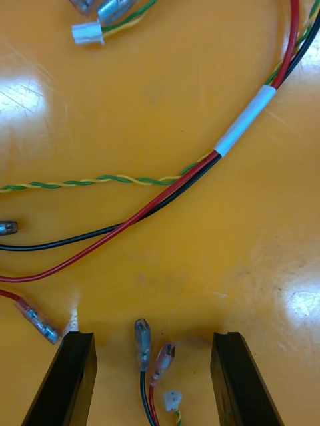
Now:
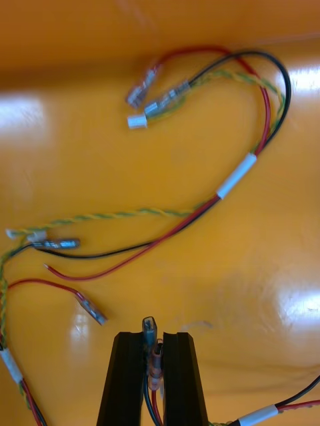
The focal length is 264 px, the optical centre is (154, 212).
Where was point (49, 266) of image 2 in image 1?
out of view
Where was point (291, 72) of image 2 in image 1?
out of view
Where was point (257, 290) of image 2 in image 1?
[274, 293]
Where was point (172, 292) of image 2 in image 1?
[153, 297]
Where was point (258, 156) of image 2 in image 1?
[278, 89]
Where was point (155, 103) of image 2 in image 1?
[113, 1]
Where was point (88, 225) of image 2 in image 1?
[27, 200]
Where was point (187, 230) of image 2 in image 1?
[171, 207]
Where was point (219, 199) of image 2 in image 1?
[218, 157]
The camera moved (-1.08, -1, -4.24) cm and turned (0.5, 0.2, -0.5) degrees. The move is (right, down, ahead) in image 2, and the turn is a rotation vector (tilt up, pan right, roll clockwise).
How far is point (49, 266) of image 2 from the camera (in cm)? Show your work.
Same point in image 1: out of view, so can't triangulate
Depth by eye ≈ 13.8 cm
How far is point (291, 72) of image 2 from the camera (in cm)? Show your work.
Same point in image 1: out of view, so can't triangulate
Depth by eye ≈ 11.3 cm
